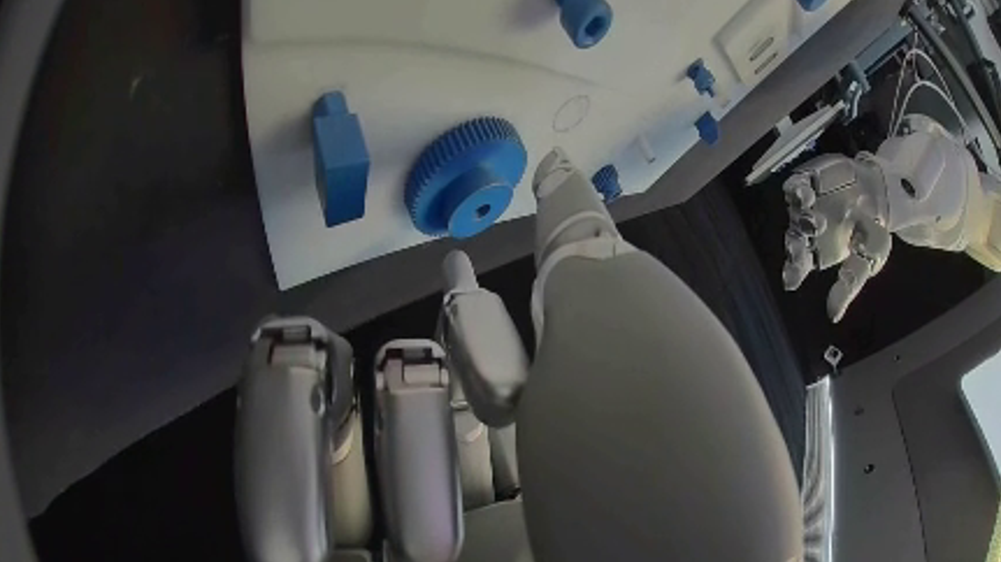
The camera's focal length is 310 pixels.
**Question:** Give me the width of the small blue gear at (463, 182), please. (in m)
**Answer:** 0.056 metres.

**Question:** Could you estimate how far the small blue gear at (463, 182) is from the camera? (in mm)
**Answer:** 123 millimetres.

